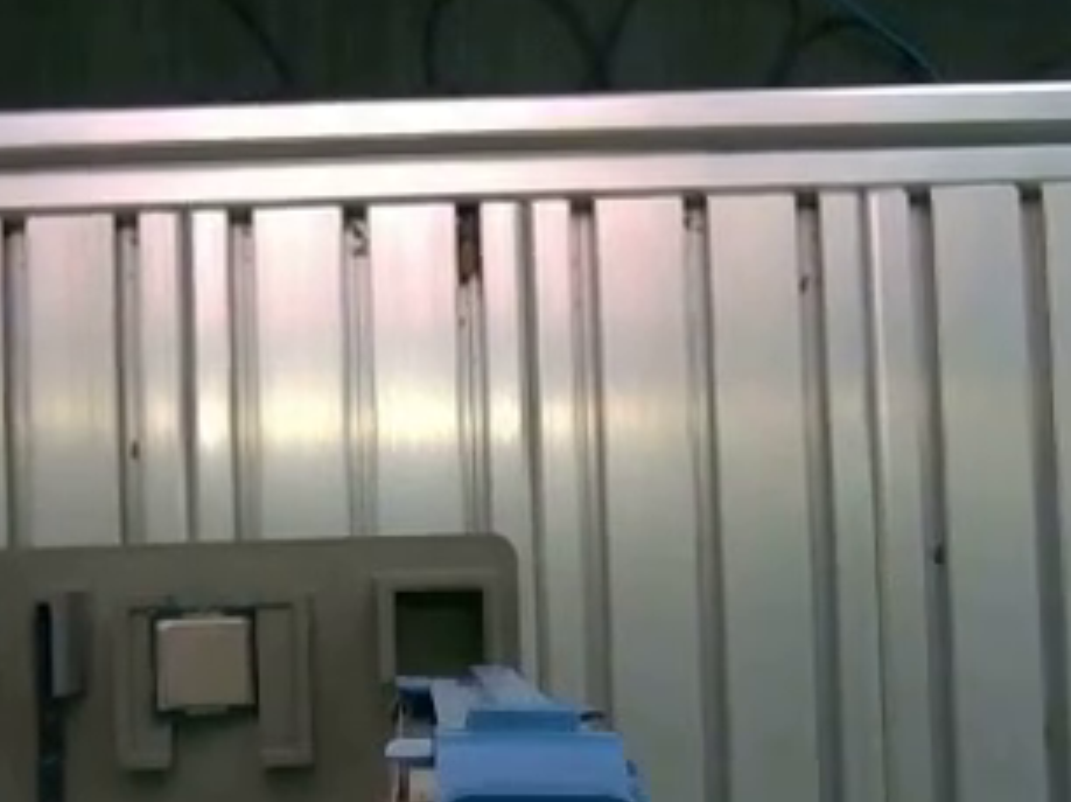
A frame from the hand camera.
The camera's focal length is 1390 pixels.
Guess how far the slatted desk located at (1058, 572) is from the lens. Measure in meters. 0.49 meters or so.
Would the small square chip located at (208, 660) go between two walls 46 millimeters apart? yes
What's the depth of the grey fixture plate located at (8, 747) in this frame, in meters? Roughly 0.47 meters.
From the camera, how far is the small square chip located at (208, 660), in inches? 18 inches from the camera.
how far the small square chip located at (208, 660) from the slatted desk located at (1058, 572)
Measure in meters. Estimated: 0.30 meters.
